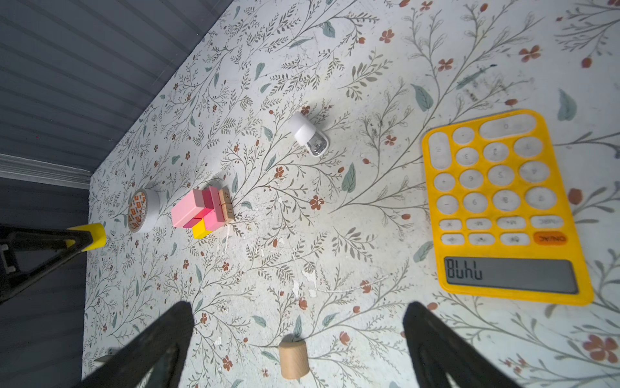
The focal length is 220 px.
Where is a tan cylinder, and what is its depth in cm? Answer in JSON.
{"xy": [294, 352], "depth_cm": 24.5}
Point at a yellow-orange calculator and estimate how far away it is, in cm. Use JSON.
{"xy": [504, 232], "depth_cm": 16.9}
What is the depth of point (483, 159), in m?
0.186
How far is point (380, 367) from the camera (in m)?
0.212
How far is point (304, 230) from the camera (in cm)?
28.1
